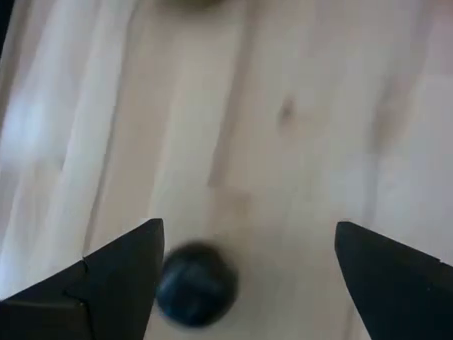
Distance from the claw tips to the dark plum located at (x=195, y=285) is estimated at 4.2 in.
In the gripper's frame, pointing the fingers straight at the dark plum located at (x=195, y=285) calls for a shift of 1.0 in to the left and 3.0 in down.
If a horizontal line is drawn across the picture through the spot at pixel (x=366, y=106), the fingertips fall below it.
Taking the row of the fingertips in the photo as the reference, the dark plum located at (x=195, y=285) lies below it.
